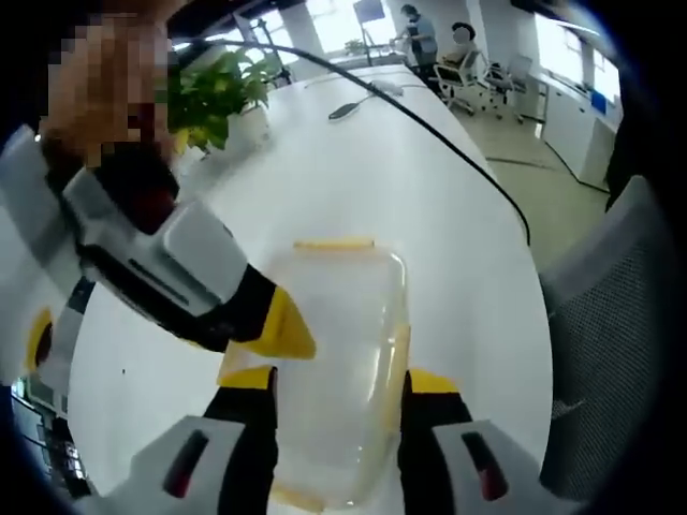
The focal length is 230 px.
**Question:** The point at (209, 244) — depth (cm)? Answer in JSON.
**Answer:** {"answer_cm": 5.8}

**Question:** Tell me how far it is between the point at (502, 277) and the white table seen at (353, 161). (in cm) Answer in JSON.
**Answer:** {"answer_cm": 29.2}

**Question:** how much farther is the white table seen at (353, 161) compared to the point at (444, 298)
(in cm) Answer in JSON.
**Answer:** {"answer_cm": 16.2}

